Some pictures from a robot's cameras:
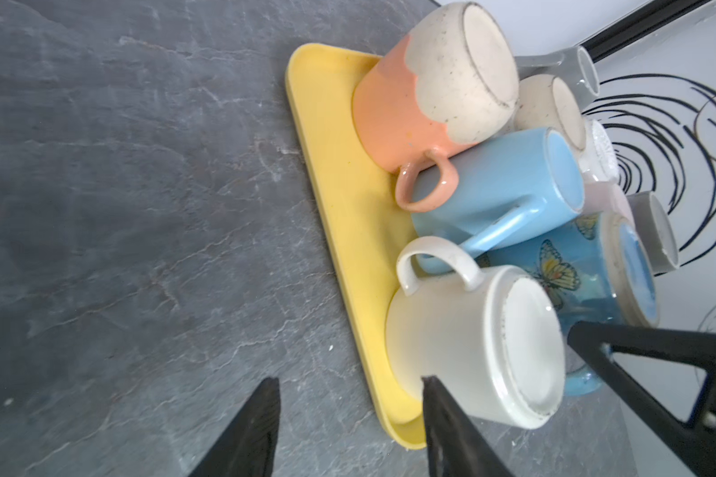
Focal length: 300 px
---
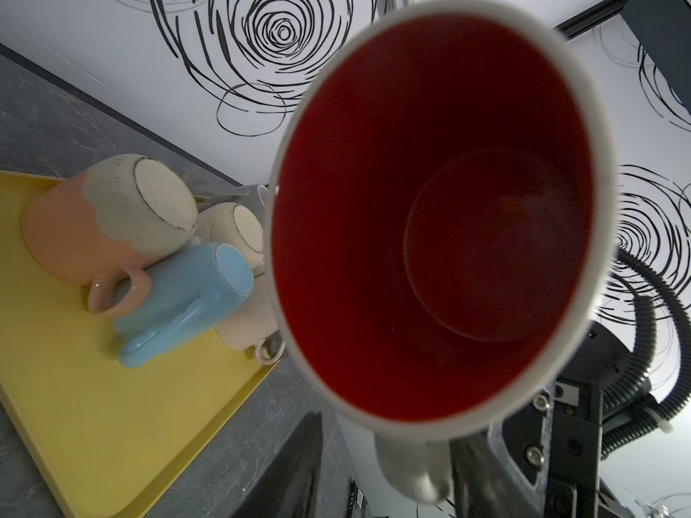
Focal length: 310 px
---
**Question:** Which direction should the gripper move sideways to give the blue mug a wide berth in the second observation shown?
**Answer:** right

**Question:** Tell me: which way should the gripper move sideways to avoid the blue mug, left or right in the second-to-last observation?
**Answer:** left

